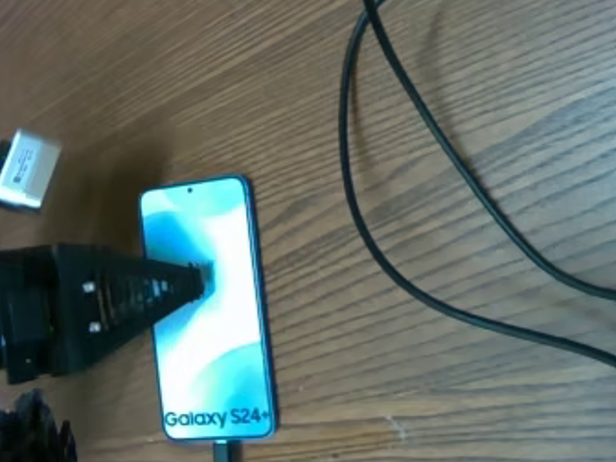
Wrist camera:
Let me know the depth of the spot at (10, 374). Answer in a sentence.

The distance from the camera to the spot at (10, 374) comes out to 11.9 in.

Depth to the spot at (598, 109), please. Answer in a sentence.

The spot at (598, 109) lies at roughly 10.2 in from the camera.

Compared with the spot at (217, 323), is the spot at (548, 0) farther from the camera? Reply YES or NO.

NO

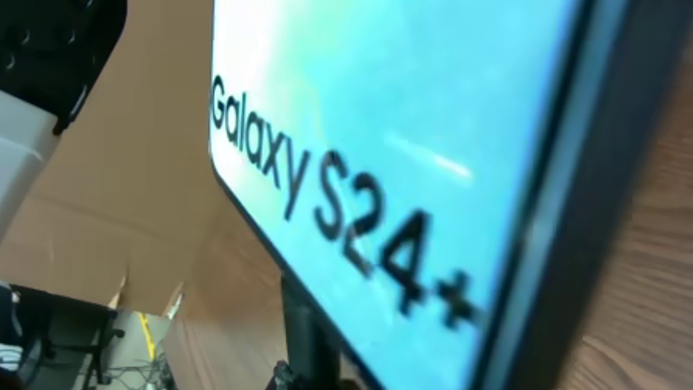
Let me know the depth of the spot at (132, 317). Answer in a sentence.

The distance from the camera to the spot at (132, 317) comes out to 139.5 in.

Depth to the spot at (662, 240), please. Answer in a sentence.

The spot at (662, 240) lies at roughly 13.8 in from the camera.

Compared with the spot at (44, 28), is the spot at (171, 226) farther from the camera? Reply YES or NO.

YES

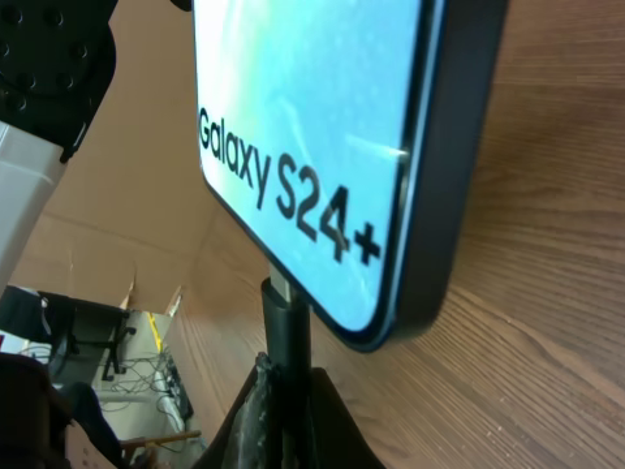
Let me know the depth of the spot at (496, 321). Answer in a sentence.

The distance from the camera to the spot at (496, 321) comes out to 14.9 in.

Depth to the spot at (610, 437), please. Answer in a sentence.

The spot at (610, 437) lies at roughly 11.6 in from the camera.

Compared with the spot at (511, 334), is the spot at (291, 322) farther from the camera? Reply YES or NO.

NO

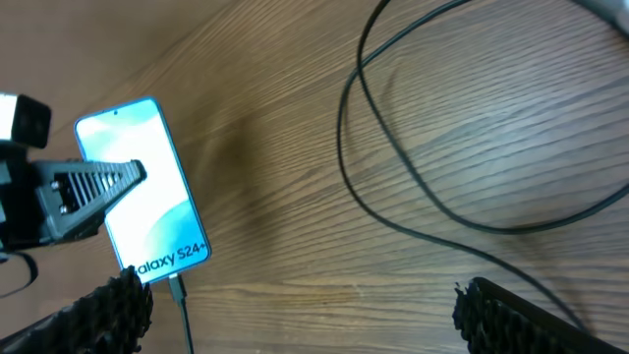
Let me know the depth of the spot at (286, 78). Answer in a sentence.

The distance from the camera to the spot at (286, 78) comes out to 15.1 in.

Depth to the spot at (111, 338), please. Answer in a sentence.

The spot at (111, 338) lies at roughly 3.0 in from the camera.

